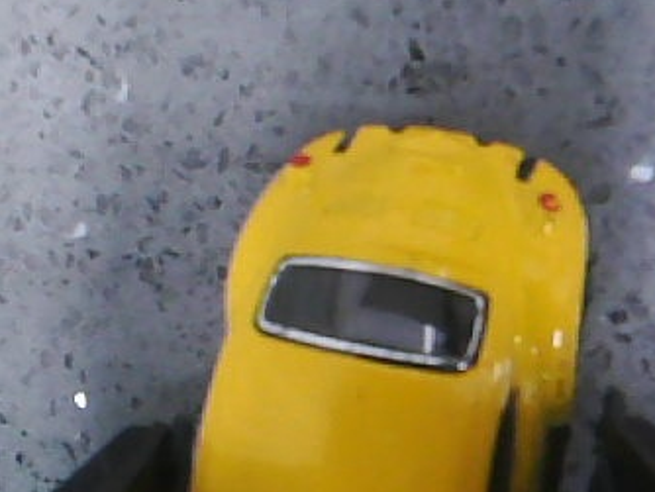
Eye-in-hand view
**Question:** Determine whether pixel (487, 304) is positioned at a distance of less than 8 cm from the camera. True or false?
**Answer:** False.

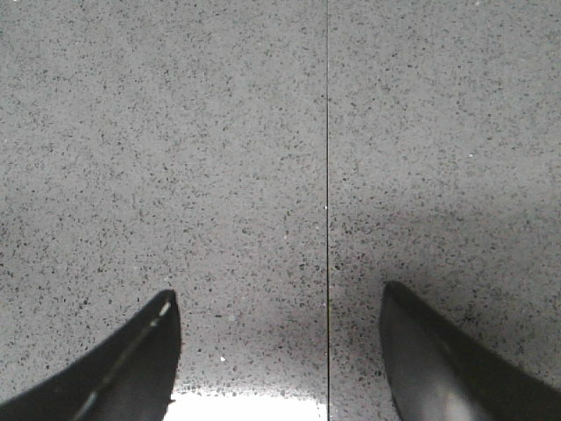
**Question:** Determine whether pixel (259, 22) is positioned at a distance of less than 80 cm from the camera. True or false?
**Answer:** True.

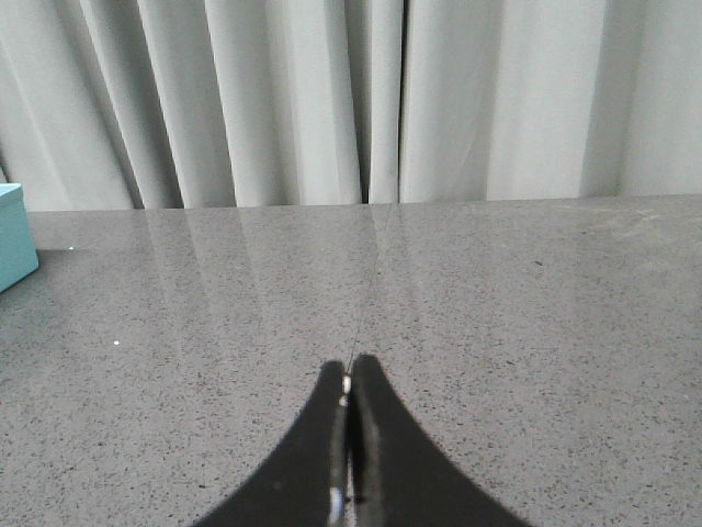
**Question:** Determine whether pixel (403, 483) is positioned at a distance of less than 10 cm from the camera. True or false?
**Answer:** True.

